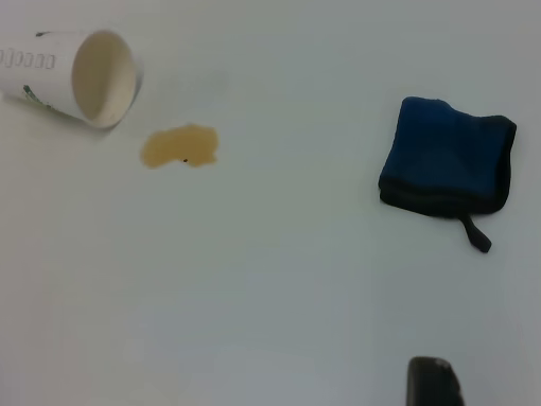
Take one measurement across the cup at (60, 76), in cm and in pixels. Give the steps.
Physical span ≈ 7.4 cm
Edges: (48, 108), (77, 32)
Span in pixels = sqrt((77 - 48)^2 + (108 - 32)^2) = 81 px
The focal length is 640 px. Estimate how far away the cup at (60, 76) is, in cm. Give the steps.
Depth = focal length * physical span / span in pixels = 640 * 7.4 / 81 = 58.5 cm
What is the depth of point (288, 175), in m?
0.574
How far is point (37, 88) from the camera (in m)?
0.580
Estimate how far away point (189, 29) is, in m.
0.688
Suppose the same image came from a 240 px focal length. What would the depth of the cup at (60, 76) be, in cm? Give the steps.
Depth = focal length * physical span / span in pixels = 240 * 7.4 / 81 = 21.9 cm
